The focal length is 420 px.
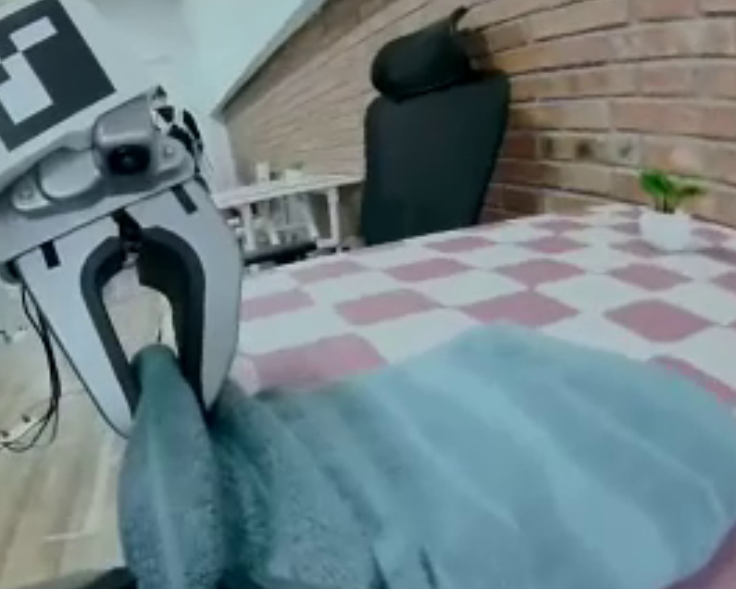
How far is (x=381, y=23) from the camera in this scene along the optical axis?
1.331 m

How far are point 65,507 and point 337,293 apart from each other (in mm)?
1240

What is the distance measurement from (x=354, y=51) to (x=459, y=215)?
3.096 feet

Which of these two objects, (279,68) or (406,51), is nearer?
(406,51)

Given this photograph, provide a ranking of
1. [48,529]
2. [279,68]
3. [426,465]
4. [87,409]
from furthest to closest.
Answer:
1. [279,68]
2. [87,409]
3. [48,529]
4. [426,465]

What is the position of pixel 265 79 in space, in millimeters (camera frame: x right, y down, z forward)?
(-547, -1358, 2513)

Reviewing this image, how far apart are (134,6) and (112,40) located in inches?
188.72

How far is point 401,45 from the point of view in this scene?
1.075 m

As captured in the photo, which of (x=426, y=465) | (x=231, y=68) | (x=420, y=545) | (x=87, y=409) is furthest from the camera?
(x=231, y=68)

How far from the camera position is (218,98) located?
3.360m

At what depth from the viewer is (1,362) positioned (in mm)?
2057

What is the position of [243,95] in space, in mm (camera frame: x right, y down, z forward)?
(-856, -1566, 3095)

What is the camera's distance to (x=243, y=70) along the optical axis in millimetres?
2457

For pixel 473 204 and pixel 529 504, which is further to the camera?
pixel 473 204

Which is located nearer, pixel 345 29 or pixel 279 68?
pixel 345 29

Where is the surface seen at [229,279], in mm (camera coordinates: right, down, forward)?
(-60, -8, 181)

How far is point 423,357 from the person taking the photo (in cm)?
27.0

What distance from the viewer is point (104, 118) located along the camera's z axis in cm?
13.8

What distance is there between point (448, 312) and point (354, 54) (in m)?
1.486

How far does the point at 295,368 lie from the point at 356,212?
154.8cm

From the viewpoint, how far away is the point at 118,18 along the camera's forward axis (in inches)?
133.30

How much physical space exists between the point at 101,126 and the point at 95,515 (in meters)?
1.295

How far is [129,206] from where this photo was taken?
0.540 feet
